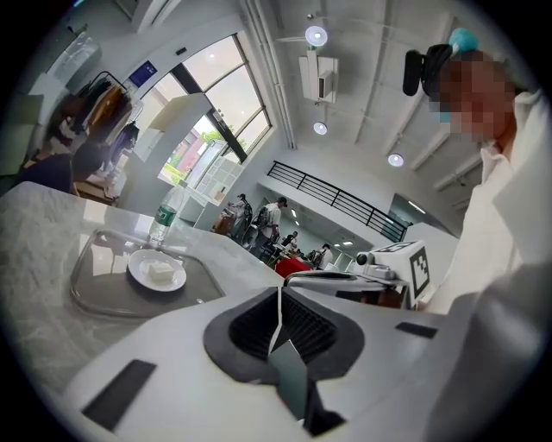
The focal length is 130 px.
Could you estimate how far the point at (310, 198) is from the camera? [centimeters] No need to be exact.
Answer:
480
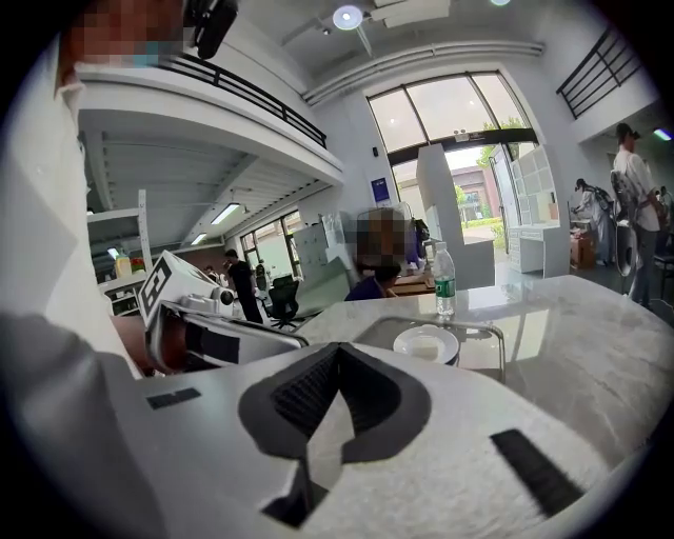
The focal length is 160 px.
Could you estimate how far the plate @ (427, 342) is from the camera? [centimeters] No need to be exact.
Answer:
32
